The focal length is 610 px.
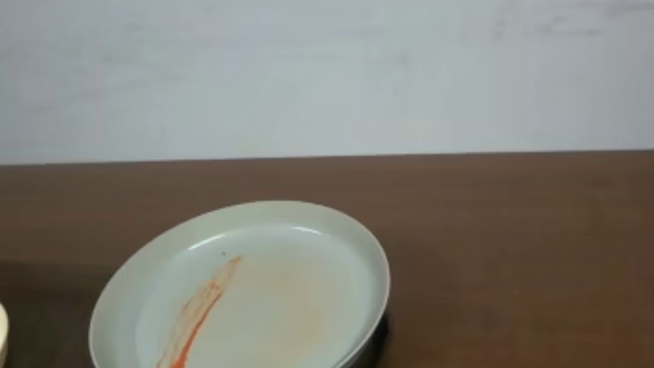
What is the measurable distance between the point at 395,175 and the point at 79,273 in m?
0.297

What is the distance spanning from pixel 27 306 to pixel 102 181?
9.29 inches

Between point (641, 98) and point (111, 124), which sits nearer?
point (641, 98)

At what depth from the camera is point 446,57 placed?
1.892 ft

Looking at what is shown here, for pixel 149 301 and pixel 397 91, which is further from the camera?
pixel 397 91

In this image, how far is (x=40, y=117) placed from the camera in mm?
698

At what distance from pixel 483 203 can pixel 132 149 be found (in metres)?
0.396

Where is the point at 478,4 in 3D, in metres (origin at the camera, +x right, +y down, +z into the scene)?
(0.135, -0.159, 0.550)

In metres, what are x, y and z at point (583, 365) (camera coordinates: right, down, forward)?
(0.145, 0.102, 0.334)

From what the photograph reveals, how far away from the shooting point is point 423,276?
1.424 feet

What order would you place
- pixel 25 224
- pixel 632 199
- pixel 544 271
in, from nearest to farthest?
pixel 544 271
pixel 632 199
pixel 25 224

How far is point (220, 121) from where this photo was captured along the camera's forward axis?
0.654 metres

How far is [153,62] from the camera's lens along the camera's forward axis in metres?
0.640

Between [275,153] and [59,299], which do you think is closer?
[59,299]

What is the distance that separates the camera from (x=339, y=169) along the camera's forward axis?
62.6 cm

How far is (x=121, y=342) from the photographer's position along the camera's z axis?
379 mm

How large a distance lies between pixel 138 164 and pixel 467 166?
36.9 centimetres

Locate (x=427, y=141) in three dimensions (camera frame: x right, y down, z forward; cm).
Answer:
(10.2, -4.2, 61.7)

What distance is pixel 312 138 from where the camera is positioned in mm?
641

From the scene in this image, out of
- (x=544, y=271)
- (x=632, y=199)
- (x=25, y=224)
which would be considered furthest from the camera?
(x=25, y=224)

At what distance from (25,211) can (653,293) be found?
575 mm

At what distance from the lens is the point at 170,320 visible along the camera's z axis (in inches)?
15.90

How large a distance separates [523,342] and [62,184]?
1.734 feet
